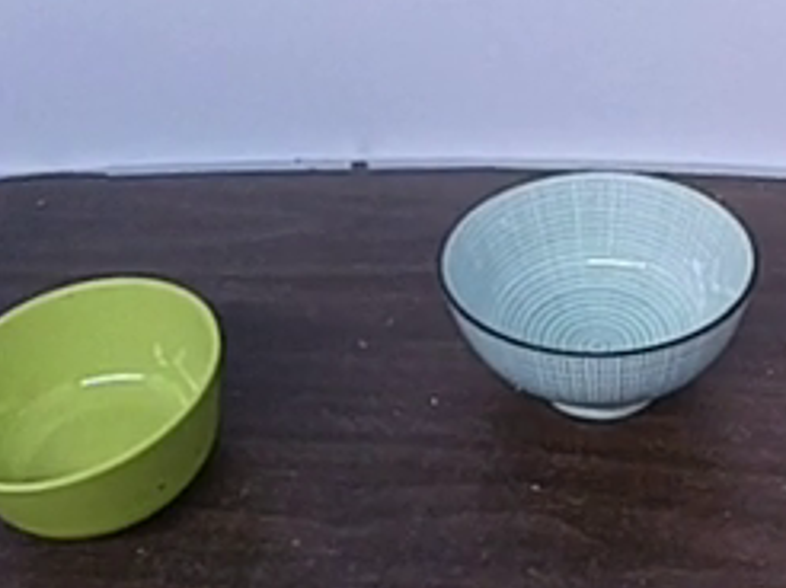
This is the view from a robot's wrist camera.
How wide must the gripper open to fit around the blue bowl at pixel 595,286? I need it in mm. I'd put it at 104 mm.
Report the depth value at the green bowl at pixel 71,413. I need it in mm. The depth is 420 mm.
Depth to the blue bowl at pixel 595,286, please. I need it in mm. I'd say 416 mm.
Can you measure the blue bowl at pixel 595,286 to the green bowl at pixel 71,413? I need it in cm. 21.3 cm
